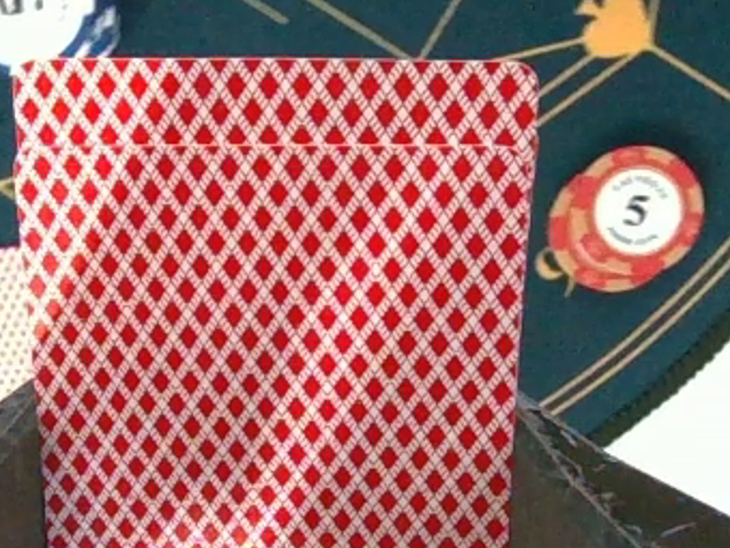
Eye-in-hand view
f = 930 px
**Tell me how far into the scene the surface at (x=469, y=544) sits, measured from the camera. Use millimetres. Roughly is fine. Tell me briefly.**
Somewhere near 120 millimeters.

**Less than 70 millimeters from the camera: is that where the surface at (x=252, y=172) is?**
No.

**So how far away from us is the surface at (x=550, y=433) in this picture in millimetres? Roughly is fine. Tell me briefly.**
Close to 116 millimeters.

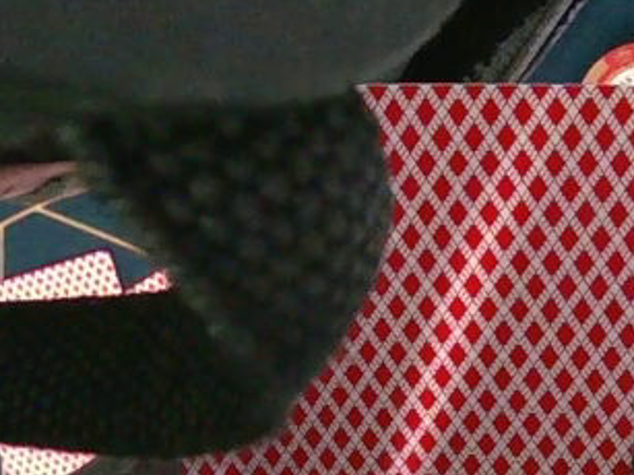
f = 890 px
**Tell me how far into the scene the surface at (x=397, y=403) sits, measured from the camera. Use millimetres. Roughly is fine. Tell me briefly.**
Somewhere near 117 millimeters.

**Less than 300 millimeters from the camera: is that where the surface at (x=306, y=453) is?**
Yes.

**So how far away from us is the surface at (x=624, y=60) in this picture in millimetres? Roughly is fine. Tell me briefly.**
Close to 263 millimeters.

